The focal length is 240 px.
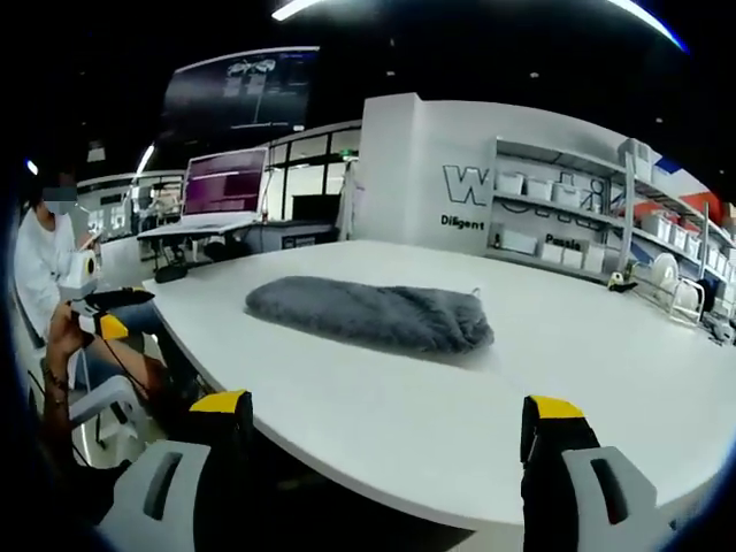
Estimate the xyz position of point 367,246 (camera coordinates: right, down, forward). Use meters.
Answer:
(-0.066, -0.192, 1.131)

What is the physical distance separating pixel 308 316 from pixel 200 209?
717mm

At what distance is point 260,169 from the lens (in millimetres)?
658

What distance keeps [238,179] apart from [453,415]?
2.822 ft

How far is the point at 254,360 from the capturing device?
237 mm

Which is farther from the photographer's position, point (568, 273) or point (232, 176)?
point (568, 273)

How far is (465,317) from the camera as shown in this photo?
0.975 ft

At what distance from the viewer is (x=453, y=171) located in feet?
8.52

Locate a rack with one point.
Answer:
(679, 297)

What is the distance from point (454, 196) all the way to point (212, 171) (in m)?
2.60

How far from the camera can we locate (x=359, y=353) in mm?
279

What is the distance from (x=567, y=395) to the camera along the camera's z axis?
197mm

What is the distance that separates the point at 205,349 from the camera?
23.5cm

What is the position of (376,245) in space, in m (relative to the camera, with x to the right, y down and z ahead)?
(-0.024, -0.207, 1.190)

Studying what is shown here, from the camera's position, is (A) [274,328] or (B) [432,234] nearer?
(A) [274,328]

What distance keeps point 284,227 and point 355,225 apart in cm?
98.7

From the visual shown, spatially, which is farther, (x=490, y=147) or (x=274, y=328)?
(x=490, y=147)

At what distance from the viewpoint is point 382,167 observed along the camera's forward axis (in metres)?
2.74

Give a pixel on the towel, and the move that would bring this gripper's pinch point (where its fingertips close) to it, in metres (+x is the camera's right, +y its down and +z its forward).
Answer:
(368, 316), offset (-0.028, -0.018, 0.181)
